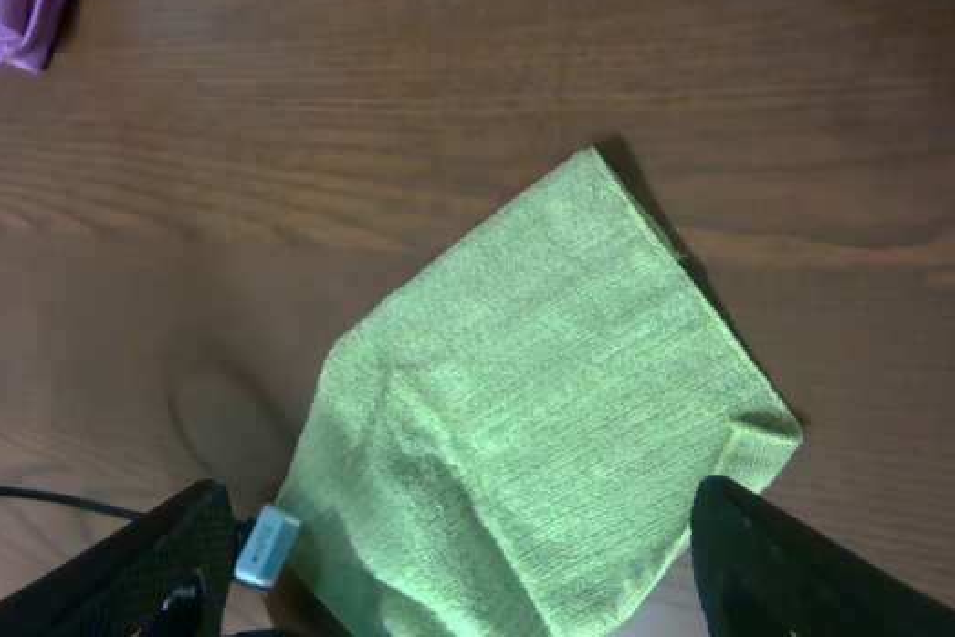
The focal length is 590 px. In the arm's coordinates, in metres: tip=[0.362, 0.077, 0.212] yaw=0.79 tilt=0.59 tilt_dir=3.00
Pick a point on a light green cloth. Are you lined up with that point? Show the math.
Light green cloth: pixel (543, 389)
Where the gripper would land: (619, 391)
Error right in the picture ≈ -0.040 m
Error up in the picture ≈ -0.001 m
Picture right, in the arm's axes = (cos(yaw), sin(yaw)) = (cos(0.79), sin(0.79)) = (0.704, 0.710)
Picture up, in the arm's axes = (-sin(yaw), cos(yaw)) = (-0.710, 0.704)
Move = error right × picture right + error up × picture up = -0.040 × (0.704, 0.710) + (-0.001) × (-0.710, 0.704) = (-0.027, -0.029) m
Goal = tip + move = (0.362, 0.077) + (-0.027, -0.029) = (0.335, 0.048) m
Distance to move = √((-0.027)² + (-0.029)²) = 0.040 m
Lined up (within 0.02 m)? 0.040 ≥ 0.02, so no
